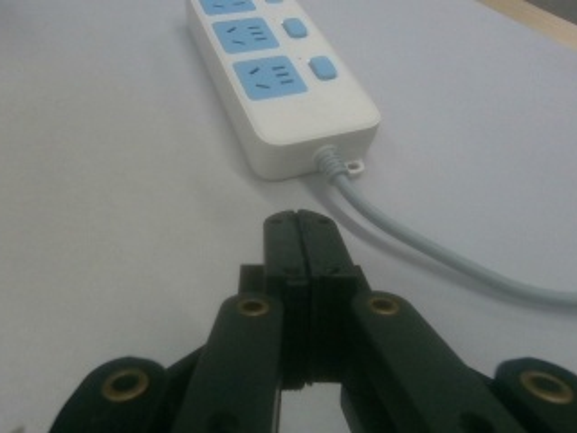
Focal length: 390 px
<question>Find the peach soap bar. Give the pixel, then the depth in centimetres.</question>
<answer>This photo doesn't show any peach soap bar.</answer>
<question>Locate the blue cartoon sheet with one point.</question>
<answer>I don't see a blue cartoon sheet.</answer>
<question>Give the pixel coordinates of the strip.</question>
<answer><285, 82></answer>
